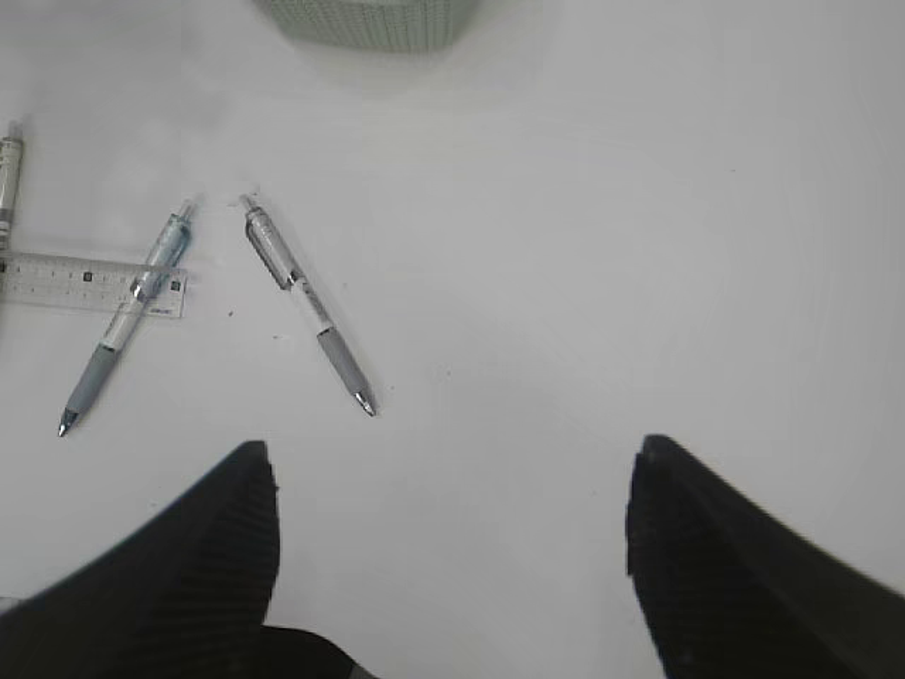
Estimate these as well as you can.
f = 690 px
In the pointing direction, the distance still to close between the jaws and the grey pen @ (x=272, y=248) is 11.2 inches.
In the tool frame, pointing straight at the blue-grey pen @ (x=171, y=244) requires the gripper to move down.
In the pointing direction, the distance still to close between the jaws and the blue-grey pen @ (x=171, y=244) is 11.4 inches.
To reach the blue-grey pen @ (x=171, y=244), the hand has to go left.
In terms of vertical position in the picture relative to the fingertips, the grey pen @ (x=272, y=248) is further up.
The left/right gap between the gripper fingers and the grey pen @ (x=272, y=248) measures 3.8 inches to the left.
